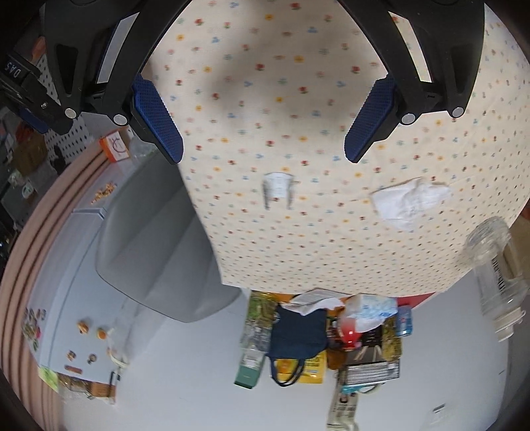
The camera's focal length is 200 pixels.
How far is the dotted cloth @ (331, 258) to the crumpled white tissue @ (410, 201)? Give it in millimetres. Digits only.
200
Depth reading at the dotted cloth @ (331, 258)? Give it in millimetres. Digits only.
376
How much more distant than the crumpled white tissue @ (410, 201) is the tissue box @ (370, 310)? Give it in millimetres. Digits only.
241
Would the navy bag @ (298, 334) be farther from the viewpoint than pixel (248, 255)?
yes
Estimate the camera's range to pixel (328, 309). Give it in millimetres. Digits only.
624
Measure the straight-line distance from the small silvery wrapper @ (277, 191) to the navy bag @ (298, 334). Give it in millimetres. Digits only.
505
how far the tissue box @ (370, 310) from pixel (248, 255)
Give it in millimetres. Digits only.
357
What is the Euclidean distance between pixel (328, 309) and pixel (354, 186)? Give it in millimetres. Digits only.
529
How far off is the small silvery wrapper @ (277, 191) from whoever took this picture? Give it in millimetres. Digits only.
271
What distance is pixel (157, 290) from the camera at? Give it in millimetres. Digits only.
523
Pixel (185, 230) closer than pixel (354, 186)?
no
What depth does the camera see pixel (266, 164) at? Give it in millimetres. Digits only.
243
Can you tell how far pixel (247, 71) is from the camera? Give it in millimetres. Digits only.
157
